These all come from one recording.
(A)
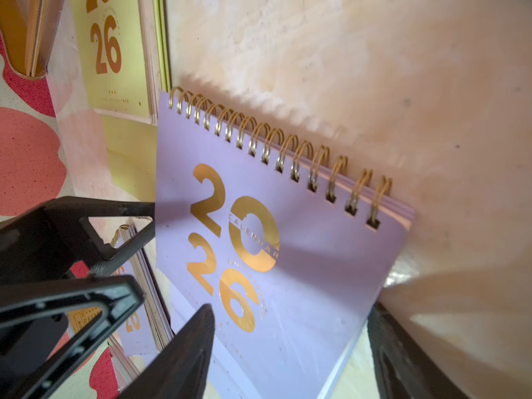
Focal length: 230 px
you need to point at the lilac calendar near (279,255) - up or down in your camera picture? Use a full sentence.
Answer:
To point straight at the lilac calendar near (279,255), the robot's hand shifts in its camera picture up.
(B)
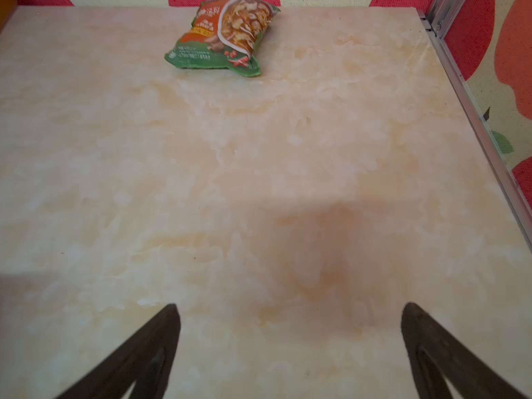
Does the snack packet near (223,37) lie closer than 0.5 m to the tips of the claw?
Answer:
Yes
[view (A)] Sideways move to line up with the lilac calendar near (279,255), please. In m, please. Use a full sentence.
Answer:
The side offset from the fingertips to the lilac calendar near (279,255) works out to 0.005 m to the left.
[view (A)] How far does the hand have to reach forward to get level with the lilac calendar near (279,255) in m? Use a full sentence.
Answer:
Along the tool axis, the lilac calendar near (279,255) sits beyond the tool tip by 0.021 m.
